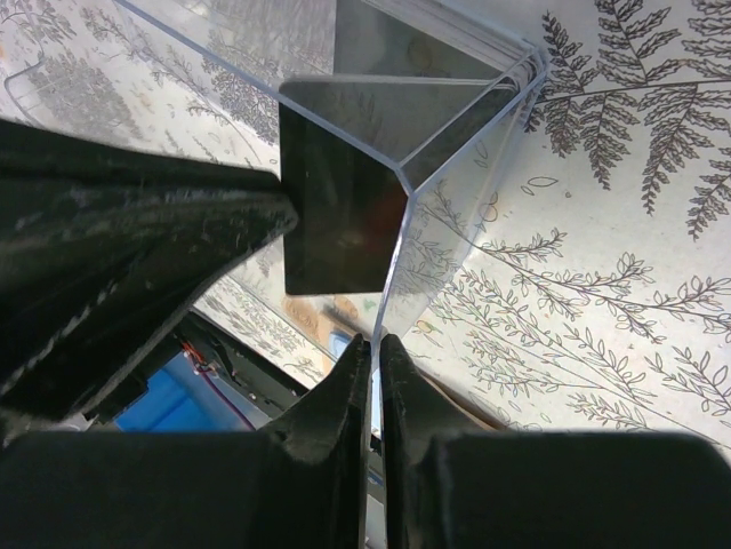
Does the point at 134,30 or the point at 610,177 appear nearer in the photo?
the point at 610,177

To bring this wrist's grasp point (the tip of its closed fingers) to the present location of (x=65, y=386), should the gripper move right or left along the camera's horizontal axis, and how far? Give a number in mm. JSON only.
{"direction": "left", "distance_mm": 75}

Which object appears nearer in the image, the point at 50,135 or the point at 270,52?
the point at 50,135

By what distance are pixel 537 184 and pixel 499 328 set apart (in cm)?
7.5

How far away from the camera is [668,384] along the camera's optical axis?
0.16 meters

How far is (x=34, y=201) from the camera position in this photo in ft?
0.29

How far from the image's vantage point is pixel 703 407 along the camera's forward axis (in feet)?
0.52

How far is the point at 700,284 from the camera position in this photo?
13.3 centimetres

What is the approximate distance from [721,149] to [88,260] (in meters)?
0.14

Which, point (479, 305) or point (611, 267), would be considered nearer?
point (611, 267)

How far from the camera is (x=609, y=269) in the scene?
150 millimetres

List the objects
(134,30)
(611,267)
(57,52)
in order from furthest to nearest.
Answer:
1. (57,52)
2. (134,30)
3. (611,267)

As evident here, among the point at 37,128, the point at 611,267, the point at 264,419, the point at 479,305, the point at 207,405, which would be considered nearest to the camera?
the point at 37,128

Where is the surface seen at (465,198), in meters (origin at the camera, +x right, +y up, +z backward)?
(0.028, 0.021, -0.138)

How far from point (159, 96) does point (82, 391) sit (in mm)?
194

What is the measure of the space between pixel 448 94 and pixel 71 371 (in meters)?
0.11

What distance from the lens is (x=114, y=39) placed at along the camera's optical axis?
257 millimetres

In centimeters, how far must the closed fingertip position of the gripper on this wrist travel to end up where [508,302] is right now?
6.7

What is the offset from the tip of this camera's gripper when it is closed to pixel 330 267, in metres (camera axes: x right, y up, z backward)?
(-0.014, 0.022, -0.002)

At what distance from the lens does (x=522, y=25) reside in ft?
0.40

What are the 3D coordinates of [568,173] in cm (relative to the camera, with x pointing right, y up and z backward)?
(5.8, 2.9, -13.8)

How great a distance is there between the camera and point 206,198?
112 mm

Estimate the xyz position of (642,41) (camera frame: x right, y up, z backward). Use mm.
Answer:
(61, 51, -106)

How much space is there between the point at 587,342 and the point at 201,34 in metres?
0.20

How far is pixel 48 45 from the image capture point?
317mm

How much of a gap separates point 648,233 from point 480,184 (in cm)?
4.8

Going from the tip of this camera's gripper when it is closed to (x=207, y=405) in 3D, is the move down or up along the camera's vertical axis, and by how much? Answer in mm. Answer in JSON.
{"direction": "down", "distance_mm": 204}
